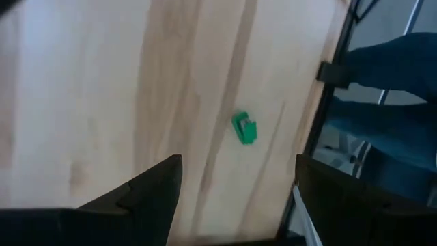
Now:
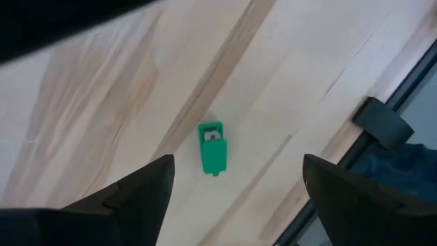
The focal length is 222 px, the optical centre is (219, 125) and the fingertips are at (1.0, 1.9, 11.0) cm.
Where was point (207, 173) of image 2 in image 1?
[245, 144]
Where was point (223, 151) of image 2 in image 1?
[254, 127]
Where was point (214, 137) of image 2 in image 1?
[247, 121]
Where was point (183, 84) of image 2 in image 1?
[216, 96]
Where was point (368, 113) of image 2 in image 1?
[324, 72]
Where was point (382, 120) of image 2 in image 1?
[333, 73]
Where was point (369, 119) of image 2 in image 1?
[326, 75]
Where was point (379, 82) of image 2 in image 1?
[324, 49]
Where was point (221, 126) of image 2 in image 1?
[246, 113]
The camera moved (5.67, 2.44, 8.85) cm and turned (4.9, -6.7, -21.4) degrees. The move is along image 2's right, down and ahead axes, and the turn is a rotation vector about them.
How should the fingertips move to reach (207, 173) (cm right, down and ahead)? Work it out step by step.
In image 1: (245, 144)
Lens distortion: small
With the camera's turn undone = (245, 144) rotated by (-4.9, 6.7, 21.4) degrees = (259, 177)
Parallax in x = 259 − 207 = 52 px
Pixels from centre = 259 − 219 = 40 px
Depth = (focal length × move right − pixels from centre × move ahead) ÷ parallax = (222 × 5.67 − 40 × 8.85) ÷ 52 = (1258.74 − 354) ÷ 52 = 904.74 ÷ 52 = 17.4 cm
Right of the camera = (x − centre x) × depth ÷ focal length = (207 − 219) × 17.4 ÷ 222 = -0.9 cm
Down from the camera = (y − centre y) × depth ÷ focal length = (173 − 125) × 17.4 ÷ 222 = 3.8 cm
From the fingertips = (right, down, depth) − fingertips = (-0.9, 3.8, 17.4) − (1.0, 1.9, 11.0) = (-1.9, 1.9, 6.4) cm
Between the fingers? no
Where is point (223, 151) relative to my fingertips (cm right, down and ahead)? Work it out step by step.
In image 1: (254, 127)
Lens distortion: small
With the camera's turn undone = (254, 127) rotated by (-4.9, 6.7, 21.4) degrees = (274, 164)
Parallax in x = 274 − 223 = 51 px
Pixels from centre = 274 − 219 = 55 px
Depth = (focal length × move right − pixels from centre × move ahead) ÷ parallax = (222 × 5.67 − 55 × 8.85) ÷ 51 = (1258.74 − 486.75) ÷ 51 = 771.99 ÷ 51 = 15.1 cm
Right of the camera = (x − centre x) × depth ÷ focal length = (223 − 219) × 15.1 ÷ 222 = 0.3 cm
Down from the camera = (y − centre y) × depth ÷ focal length = (151 − 125) × 15.1 ÷ 222 = 1.8 cm
From the fingertips = (right, down, depth) − fingertips = (0.3, 1.8, 15.1) − (1.0, 1.9, 11.0) = (-0.7, -0.1, 4.1) cm
Between the fingers? no
